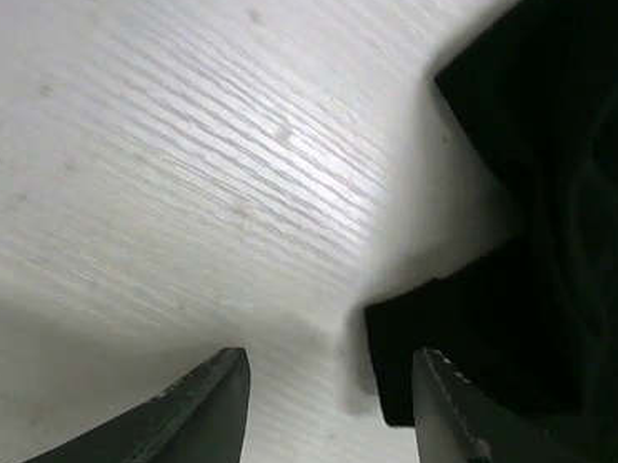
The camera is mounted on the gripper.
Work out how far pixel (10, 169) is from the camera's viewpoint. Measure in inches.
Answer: approximately 5.0 inches
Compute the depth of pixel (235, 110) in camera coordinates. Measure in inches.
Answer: approximately 5.7 inches
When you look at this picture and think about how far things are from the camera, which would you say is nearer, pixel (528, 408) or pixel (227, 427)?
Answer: pixel (227, 427)
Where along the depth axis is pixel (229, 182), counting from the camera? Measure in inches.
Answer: approximately 5.8 inches
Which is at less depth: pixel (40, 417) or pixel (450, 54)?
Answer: pixel (40, 417)
